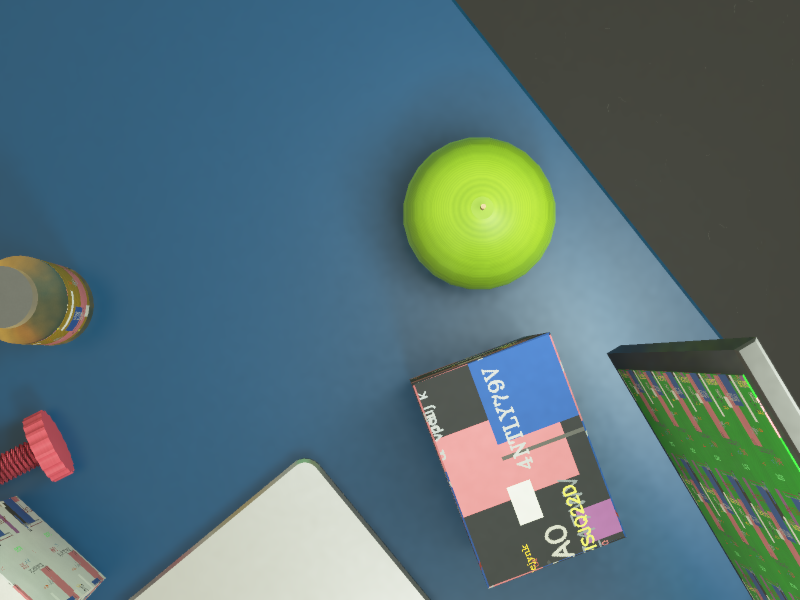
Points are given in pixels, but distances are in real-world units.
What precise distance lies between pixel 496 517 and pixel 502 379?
64 millimetres

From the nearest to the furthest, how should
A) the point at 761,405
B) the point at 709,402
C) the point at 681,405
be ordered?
the point at 761,405, the point at 709,402, the point at 681,405

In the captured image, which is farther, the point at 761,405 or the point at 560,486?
the point at 560,486

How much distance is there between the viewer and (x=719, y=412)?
25.69 inches

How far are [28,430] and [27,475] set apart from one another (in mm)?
43

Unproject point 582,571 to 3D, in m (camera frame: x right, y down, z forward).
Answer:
(0.101, 0.150, 0.997)

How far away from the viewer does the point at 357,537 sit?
0.985m

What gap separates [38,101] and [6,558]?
273 millimetres

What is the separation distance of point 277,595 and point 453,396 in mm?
214

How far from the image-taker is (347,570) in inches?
38.76

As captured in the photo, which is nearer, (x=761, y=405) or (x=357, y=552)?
(x=761, y=405)

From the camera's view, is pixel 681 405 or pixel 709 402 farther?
pixel 681 405

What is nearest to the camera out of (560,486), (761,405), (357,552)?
(761,405)

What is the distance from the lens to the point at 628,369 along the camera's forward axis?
0.847 metres

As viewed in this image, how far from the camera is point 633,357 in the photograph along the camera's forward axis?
2.639ft

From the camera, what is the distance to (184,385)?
3.279 feet

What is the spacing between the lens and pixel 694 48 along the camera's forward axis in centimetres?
188.2

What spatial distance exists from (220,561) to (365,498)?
87 millimetres

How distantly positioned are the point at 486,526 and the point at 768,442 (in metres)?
0.259

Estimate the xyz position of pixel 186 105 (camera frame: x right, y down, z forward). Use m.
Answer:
(-0.119, -0.109, 1.005)

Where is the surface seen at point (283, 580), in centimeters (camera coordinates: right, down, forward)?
(-6.4, 15.4, 98.4)

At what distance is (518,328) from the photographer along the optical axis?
100.1cm

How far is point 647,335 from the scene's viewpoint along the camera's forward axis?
3.284ft
